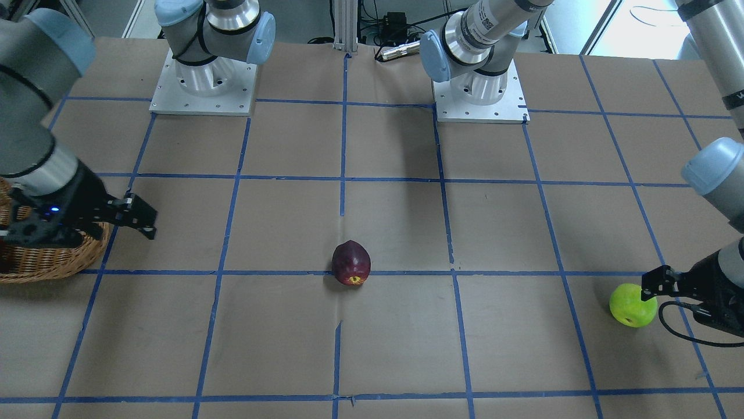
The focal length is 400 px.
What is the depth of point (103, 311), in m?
0.791
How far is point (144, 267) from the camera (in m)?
0.836
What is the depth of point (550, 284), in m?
0.863
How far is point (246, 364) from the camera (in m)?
0.756
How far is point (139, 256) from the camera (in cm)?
85.1
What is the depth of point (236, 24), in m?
0.853
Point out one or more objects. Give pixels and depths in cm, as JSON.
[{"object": "aluminium frame post", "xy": [346, 11], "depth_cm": 109.0}]
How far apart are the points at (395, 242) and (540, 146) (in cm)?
47.6
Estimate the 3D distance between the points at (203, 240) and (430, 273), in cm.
49.4
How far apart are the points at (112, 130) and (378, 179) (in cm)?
67.6
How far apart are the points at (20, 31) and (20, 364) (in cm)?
60.4
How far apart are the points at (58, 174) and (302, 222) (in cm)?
47.3
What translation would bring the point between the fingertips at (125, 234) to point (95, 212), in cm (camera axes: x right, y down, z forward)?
0.8, -3.7, -8.7
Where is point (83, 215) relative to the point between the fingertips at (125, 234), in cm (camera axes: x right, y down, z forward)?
1.4, -3.3, -11.9
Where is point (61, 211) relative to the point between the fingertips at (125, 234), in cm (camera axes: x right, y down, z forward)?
-0.2, -3.7, -13.6
